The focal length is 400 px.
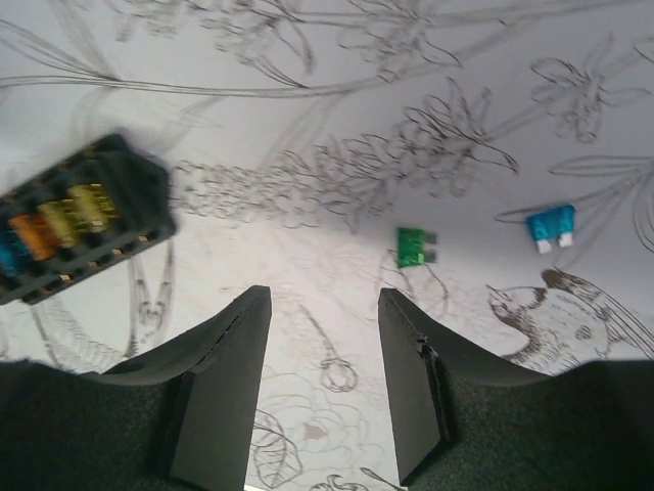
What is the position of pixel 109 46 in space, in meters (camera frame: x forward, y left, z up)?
(0.169, 0.094, 0.086)

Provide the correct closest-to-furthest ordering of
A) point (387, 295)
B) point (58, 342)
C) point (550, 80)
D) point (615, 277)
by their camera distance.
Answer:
point (387, 295) → point (550, 80) → point (615, 277) → point (58, 342)

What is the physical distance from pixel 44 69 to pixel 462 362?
0.674 ft

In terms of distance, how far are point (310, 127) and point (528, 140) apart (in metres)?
0.092

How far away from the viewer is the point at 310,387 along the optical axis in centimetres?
21.7

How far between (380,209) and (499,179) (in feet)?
0.172

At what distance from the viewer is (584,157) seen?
167 mm

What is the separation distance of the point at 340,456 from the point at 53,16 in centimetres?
25.9

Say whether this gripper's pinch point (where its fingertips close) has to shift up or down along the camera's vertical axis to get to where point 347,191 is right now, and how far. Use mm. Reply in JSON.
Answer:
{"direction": "up", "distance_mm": 43}

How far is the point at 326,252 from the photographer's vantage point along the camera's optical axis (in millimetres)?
191

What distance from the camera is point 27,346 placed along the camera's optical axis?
8.90 inches

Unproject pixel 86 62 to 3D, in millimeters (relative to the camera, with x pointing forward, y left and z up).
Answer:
(172, 106, 80)

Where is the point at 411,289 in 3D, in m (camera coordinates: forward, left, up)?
(0.194, -0.039, -0.020)

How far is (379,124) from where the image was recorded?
0.170 metres

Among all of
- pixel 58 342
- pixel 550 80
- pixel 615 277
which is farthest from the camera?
pixel 58 342

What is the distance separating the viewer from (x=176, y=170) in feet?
0.604

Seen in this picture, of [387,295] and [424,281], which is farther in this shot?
[424,281]

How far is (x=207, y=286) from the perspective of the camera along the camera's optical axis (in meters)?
0.203

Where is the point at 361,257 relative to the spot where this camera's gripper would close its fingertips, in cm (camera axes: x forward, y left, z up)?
(4.1, -2.0, 1.4)

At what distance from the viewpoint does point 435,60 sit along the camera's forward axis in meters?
0.160

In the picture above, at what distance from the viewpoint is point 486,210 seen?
178 millimetres

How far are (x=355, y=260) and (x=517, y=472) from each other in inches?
5.65

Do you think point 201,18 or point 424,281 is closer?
point 201,18

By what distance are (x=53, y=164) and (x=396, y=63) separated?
16.4 cm

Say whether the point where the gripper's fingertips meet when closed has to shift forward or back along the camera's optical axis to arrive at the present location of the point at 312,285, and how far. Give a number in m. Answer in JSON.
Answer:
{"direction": "forward", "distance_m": 0.048}

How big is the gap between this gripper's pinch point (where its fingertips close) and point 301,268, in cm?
4.7
